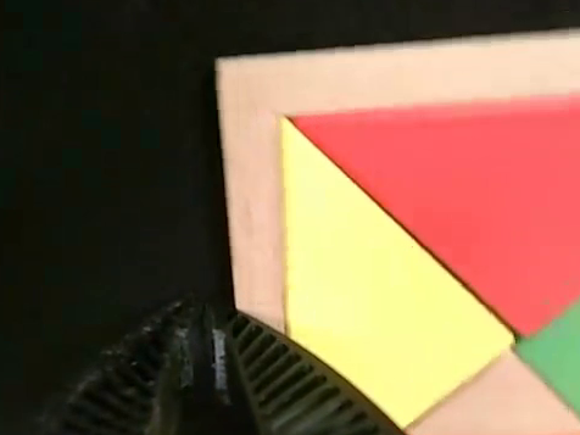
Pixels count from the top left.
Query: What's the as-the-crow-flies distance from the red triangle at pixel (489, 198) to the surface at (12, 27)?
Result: 9.9 cm
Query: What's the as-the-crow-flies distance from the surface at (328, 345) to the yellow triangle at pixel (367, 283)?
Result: 1.7 cm
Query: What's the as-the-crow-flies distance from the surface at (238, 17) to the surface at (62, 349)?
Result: 8.1 cm
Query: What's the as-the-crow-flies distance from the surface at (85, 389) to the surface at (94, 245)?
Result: 3.2 cm
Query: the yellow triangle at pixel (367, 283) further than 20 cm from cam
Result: no
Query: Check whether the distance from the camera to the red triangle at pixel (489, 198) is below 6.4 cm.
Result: no
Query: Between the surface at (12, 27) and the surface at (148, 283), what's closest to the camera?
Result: the surface at (12, 27)
